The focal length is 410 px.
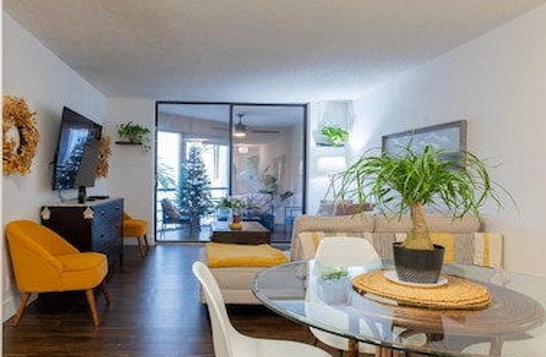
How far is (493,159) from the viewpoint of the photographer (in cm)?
382

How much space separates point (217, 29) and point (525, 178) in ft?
9.00

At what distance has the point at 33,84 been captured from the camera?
3540mm

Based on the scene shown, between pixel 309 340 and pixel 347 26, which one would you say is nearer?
pixel 309 340

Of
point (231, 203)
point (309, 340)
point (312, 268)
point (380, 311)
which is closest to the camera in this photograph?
point (380, 311)

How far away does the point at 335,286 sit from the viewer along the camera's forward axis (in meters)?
1.71

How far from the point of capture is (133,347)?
263 centimetres

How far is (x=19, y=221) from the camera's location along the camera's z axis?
10.2 feet

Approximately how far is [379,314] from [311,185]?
5969 millimetres

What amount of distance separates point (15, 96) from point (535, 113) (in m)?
4.10

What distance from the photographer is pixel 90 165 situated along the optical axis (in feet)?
15.6

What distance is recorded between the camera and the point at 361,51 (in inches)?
167

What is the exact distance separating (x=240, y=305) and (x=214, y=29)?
2.40 meters

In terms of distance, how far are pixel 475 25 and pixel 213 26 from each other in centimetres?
216

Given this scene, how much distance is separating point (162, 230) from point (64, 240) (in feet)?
11.2

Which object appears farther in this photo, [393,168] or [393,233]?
[393,233]

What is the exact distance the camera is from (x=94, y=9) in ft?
9.71

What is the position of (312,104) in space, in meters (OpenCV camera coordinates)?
(0.64, -1.25, 7.16)

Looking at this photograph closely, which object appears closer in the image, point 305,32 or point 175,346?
point 175,346

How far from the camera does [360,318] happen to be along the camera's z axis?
1320 mm

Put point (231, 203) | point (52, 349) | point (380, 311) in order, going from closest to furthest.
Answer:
1. point (380, 311)
2. point (52, 349)
3. point (231, 203)

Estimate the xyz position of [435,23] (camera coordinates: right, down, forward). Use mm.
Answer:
(1290, -1247, 3541)

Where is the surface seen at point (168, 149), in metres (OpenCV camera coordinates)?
(-1.84, -0.49, 6.95)
